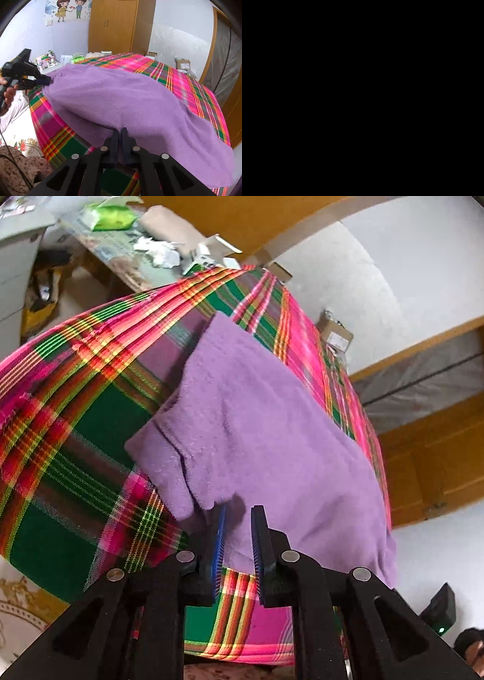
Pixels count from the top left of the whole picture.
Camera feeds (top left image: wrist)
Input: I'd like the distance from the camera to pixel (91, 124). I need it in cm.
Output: 14.9 cm
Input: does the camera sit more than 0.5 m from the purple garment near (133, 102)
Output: no
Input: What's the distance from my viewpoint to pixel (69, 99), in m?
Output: 0.182 m
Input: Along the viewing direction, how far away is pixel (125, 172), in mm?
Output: 103 mm
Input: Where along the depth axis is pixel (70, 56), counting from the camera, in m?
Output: 0.872 m
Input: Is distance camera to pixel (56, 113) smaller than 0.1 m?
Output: no
